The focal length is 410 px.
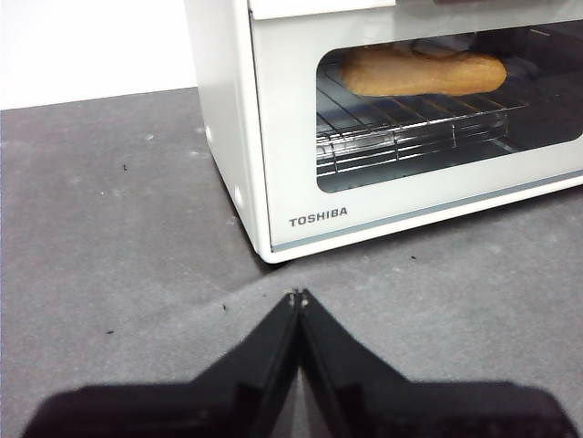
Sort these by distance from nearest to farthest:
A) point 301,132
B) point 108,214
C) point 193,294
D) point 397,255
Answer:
point 301,132 < point 193,294 < point 397,255 < point 108,214

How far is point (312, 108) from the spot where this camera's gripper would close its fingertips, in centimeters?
13.7

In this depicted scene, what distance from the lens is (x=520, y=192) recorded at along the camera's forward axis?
1.055 ft

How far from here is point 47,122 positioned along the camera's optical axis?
0.556 meters

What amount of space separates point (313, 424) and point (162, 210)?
307mm

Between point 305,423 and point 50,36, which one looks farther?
point 50,36

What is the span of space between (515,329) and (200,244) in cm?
22.8

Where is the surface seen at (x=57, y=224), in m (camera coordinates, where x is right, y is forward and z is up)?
(-0.207, 0.358, -0.004)

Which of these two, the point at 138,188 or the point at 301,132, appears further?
the point at 138,188

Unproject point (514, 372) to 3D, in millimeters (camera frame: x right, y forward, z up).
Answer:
(118, 227, -84)

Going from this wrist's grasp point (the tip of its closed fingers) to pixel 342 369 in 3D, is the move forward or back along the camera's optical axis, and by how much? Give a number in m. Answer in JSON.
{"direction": "back", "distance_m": 0.041}

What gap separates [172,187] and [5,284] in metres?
0.159

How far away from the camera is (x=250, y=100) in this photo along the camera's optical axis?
0.683ft

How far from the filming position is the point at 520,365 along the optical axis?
0.757ft

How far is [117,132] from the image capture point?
20.54 inches

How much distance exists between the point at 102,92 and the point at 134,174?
0.284m

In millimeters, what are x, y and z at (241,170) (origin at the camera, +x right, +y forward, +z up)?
(-35, 253, 30)

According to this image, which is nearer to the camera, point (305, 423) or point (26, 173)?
point (305, 423)

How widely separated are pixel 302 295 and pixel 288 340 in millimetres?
27

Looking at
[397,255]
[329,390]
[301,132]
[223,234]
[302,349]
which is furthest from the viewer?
[223,234]

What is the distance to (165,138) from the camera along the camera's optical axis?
50.4 cm

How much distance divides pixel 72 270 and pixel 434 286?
26.1cm

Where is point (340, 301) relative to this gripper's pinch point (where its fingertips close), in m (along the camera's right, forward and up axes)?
(0.027, 0.151, -0.025)

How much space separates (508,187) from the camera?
0.319 m

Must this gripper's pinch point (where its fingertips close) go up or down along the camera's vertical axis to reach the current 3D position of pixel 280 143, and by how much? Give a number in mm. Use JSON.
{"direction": "up", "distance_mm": 72}

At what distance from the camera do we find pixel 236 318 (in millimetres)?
265

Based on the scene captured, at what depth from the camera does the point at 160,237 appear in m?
0.338
